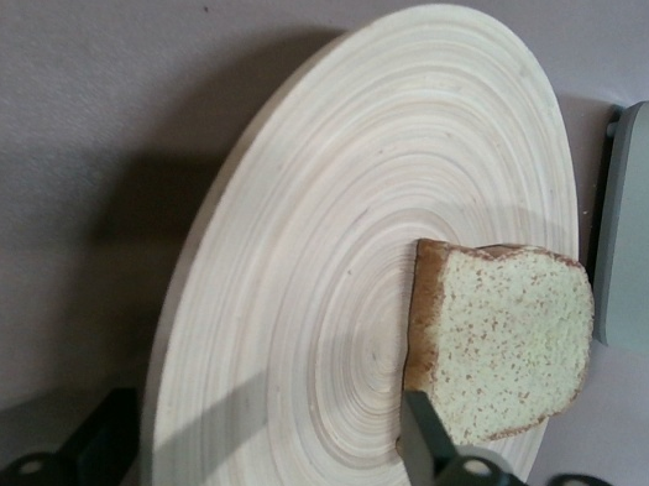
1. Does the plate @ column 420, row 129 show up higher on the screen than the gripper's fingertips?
Yes.
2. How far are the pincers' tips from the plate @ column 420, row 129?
135 mm.
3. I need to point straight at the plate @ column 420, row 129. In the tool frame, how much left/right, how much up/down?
63 mm right; 106 mm up.
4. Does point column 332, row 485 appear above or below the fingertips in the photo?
Below.
